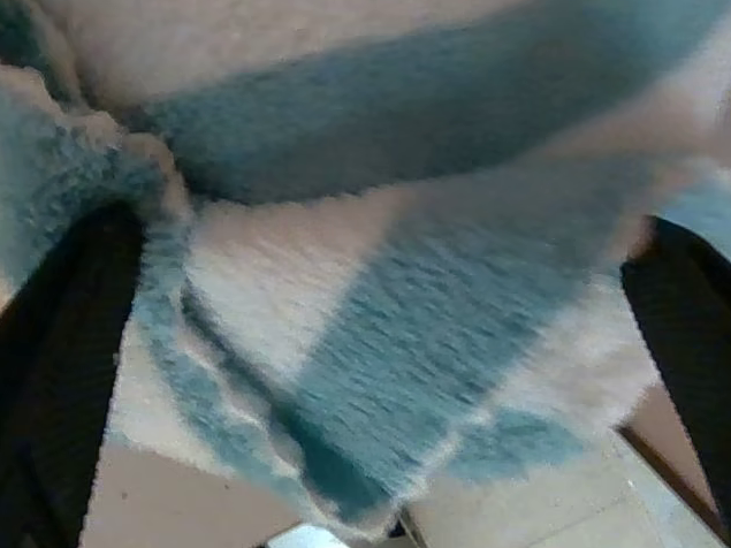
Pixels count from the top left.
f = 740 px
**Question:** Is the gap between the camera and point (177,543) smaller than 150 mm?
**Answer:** no

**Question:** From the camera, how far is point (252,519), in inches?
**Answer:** around 8.2 in

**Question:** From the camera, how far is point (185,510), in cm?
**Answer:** around 20.4 cm

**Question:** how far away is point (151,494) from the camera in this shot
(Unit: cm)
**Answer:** around 20.1 cm

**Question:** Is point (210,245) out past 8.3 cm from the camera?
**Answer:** yes

